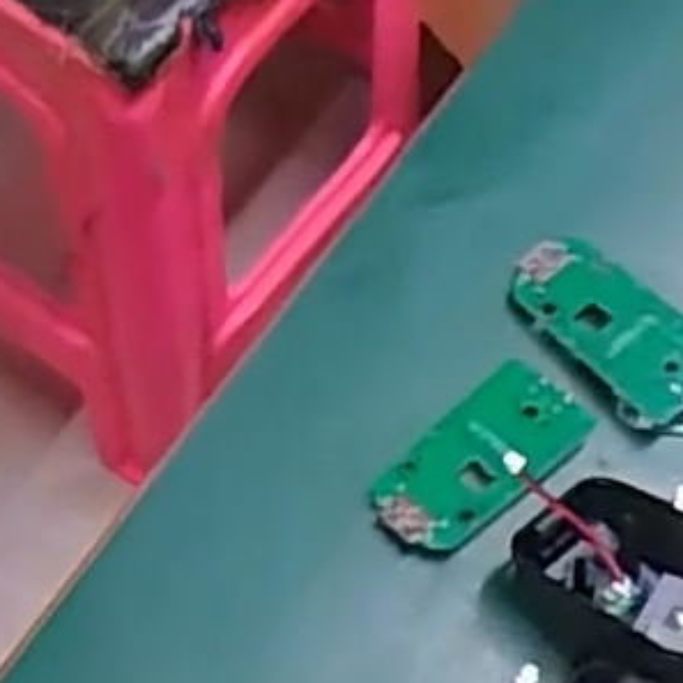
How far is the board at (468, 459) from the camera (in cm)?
38.8
